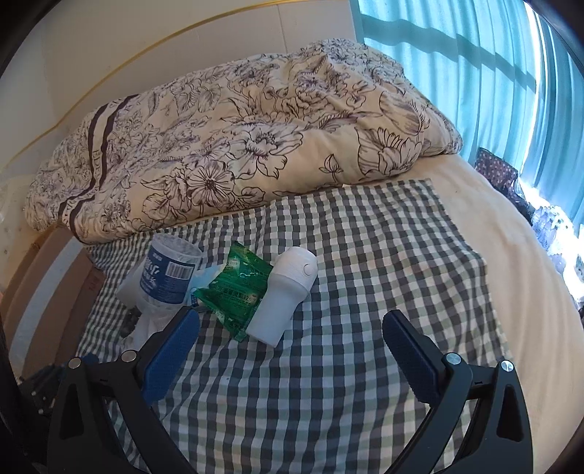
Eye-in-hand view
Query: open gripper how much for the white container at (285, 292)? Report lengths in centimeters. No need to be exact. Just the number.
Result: 3
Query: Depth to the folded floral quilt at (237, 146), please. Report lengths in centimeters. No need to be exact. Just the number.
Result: 35
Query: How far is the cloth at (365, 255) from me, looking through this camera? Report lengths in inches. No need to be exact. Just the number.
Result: 10
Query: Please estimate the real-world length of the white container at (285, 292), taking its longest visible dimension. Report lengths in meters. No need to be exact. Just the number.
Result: 0.10
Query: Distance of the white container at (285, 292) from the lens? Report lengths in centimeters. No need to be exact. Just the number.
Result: 20
